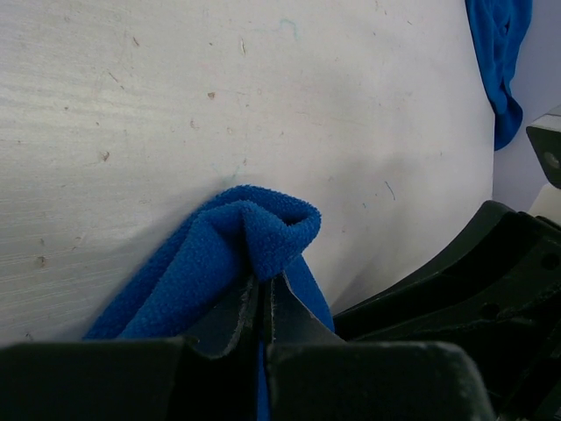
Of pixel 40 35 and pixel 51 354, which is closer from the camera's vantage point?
pixel 51 354

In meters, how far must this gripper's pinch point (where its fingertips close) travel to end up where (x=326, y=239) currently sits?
0.07

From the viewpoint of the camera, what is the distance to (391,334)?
6.82 inches

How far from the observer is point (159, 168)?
123 mm

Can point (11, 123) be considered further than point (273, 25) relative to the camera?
No

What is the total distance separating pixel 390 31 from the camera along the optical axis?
259mm

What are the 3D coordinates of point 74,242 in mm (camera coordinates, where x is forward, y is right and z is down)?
(103, -64, 9)

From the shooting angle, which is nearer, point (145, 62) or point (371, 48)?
point (145, 62)

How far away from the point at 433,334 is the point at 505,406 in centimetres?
4.7

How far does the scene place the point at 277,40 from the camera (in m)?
0.17

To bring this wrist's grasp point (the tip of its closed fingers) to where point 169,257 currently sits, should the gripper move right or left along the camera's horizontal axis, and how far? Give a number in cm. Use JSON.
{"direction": "left", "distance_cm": 3.4}

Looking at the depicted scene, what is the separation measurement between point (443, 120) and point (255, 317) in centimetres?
35.2

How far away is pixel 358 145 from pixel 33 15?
7.14 inches

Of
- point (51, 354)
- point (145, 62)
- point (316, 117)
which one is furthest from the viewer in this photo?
point (316, 117)

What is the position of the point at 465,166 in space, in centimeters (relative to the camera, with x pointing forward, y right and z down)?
(44.9, 23.7, -6.2)

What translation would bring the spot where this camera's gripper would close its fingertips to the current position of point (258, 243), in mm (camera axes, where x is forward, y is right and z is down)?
(-33, -1, -14)

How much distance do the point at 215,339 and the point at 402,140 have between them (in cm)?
25.9

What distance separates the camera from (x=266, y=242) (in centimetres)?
11.5

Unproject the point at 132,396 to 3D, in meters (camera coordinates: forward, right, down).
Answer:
(0.030, -0.014, 0.016)

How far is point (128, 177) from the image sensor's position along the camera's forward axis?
114 mm

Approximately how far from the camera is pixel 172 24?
0.405 feet

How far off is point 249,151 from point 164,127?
4.3 centimetres

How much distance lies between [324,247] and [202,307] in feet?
0.37

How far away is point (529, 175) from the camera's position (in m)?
0.62

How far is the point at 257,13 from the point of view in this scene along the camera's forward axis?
15.5 cm

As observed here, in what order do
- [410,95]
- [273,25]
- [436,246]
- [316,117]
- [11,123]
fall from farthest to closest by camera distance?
[436,246] > [410,95] > [316,117] > [273,25] > [11,123]

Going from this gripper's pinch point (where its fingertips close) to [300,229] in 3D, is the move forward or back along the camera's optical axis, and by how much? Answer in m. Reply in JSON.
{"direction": "back", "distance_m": 0.029}
